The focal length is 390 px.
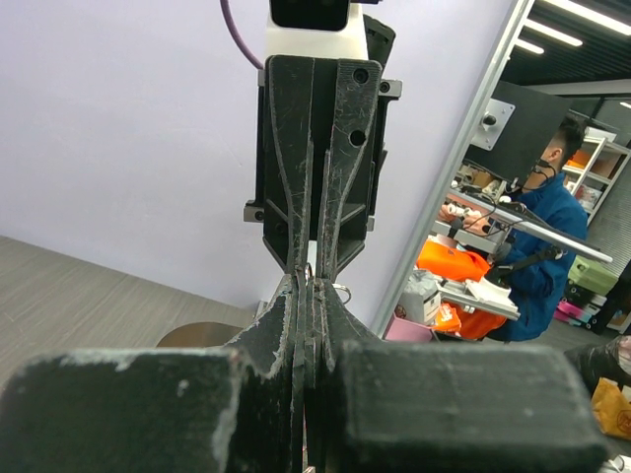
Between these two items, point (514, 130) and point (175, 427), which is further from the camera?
point (514, 130)

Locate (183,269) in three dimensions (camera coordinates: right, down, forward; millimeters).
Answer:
(-307, 72, 896)

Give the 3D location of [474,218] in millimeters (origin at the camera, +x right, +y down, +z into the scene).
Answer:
(407, -52, 991)

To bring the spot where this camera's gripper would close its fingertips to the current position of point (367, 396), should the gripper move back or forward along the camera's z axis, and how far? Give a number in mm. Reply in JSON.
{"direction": "back", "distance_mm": 115}

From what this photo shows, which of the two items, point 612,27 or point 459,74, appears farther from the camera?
point 612,27

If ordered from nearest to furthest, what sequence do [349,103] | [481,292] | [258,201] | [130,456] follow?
[130,456], [349,103], [258,201], [481,292]

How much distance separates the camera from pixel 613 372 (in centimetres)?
262.8

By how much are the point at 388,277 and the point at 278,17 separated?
2.524 ft

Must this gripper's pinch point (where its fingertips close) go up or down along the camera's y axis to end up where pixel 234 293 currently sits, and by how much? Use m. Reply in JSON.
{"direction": "down", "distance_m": 0.112}

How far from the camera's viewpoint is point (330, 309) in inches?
4.17

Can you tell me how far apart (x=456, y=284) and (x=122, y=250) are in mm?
1182

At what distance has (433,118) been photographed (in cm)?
79.4

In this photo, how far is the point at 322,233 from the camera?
0.163 m

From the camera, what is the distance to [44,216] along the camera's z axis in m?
0.850

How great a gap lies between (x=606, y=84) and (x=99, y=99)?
5.492 meters

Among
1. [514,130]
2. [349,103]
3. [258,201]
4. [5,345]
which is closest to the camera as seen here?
[349,103]

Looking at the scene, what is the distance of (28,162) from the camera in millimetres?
813

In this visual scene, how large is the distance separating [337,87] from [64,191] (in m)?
0.854

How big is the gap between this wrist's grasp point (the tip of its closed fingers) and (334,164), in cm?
6.2

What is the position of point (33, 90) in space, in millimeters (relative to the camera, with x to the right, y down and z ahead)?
(-568, -298, 767)

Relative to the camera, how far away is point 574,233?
145.4 centimetres

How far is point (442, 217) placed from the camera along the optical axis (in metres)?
1.022

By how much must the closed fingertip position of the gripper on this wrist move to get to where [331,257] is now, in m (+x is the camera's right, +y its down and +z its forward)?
(0.010, -0.010, 0.011)

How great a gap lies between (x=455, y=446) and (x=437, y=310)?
3.312ft

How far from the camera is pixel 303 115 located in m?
0.188

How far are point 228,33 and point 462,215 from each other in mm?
700
